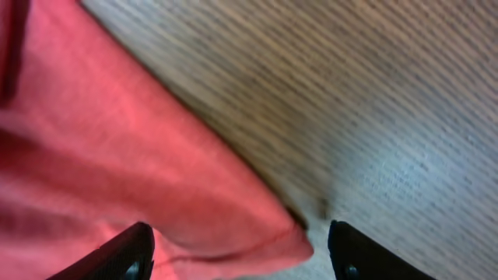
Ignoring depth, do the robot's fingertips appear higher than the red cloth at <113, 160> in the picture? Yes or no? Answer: No
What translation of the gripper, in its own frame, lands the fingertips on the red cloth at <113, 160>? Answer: Left by 0.051 m, up by 0.024 m and forward by 0.011 m
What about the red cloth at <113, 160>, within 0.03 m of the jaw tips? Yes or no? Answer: No
